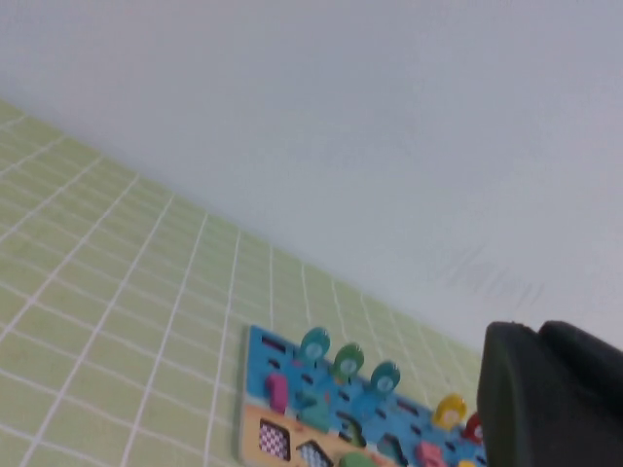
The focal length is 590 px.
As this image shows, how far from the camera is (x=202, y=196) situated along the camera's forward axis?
30.55 inches

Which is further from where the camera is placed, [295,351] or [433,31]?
[433,31]

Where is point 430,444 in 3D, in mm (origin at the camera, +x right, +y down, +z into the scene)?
(106, 184, 539)

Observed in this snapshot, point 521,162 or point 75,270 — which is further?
point 521,162

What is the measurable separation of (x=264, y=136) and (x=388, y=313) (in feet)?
0.958

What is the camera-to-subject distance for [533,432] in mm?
76

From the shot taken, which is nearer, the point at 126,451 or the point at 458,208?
the point at 126,451

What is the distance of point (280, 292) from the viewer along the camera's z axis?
0.678m

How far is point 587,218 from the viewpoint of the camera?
0.809 metres

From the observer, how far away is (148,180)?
2.516ft

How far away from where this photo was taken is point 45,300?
0.437 meters

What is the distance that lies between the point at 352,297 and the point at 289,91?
10.98 inches

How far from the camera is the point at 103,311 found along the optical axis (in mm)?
463

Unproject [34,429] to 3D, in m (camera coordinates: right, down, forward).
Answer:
(-0.155, 0.105, 0.333)

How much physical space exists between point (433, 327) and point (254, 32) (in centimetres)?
47.1

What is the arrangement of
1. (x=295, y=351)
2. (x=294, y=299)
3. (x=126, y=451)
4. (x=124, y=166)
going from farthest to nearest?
1. (x=124, y=166)
2. (x=294, y=299)
3. (x=295, y=351)
4. (x=126, y=451)

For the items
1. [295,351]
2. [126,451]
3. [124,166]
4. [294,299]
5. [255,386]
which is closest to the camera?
[126,451]

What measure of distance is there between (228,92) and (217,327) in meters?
0.325

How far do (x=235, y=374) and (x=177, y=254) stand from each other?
18.5 centimetres

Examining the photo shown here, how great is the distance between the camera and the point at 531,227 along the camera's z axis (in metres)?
0.811

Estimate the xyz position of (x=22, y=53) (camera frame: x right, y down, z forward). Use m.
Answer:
(-0.341, -0.221, 0.702)

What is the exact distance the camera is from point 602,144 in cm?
77.1

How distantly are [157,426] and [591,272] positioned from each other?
0.676 m
